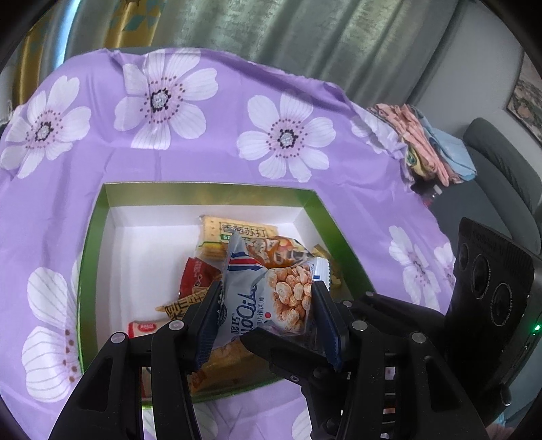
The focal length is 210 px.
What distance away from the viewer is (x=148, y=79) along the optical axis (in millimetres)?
271

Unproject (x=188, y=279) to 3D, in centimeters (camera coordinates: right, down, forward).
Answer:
(-8.0, 4.7, 19.3)

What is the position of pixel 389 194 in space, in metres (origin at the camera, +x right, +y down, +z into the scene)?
(0.377, -0.117, 0.570)

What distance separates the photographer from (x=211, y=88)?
0.34 m

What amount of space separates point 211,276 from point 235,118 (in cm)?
34.3

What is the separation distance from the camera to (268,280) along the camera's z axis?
0.326 feet

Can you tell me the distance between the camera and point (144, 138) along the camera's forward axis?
340 millimetres

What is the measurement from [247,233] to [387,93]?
1.27m

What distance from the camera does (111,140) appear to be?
0.31 metres

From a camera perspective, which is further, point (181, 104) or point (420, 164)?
point (420, 164)

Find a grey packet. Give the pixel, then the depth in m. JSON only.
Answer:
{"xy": [271, 291], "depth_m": 0.097}

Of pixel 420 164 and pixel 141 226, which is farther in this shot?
pixel 420 164

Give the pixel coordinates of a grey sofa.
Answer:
(501, 169)

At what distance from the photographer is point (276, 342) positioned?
3.62 inches

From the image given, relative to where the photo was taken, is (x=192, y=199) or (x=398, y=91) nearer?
(x=192, y=199)

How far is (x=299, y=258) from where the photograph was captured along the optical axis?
193 millimetres

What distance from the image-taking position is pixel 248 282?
0.10 metres

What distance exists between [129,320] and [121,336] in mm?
125

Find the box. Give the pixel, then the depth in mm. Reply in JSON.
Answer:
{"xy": [210, 190], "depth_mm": 222}

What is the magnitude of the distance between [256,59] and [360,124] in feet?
1.70
